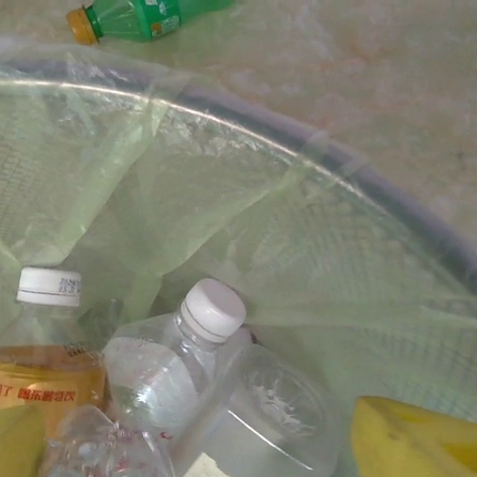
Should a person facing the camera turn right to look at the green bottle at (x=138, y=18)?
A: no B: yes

B

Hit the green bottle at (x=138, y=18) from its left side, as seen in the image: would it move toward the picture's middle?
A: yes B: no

A

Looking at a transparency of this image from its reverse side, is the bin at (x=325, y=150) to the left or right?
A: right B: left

B

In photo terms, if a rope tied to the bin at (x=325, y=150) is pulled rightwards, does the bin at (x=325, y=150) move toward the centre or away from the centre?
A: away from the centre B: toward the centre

A

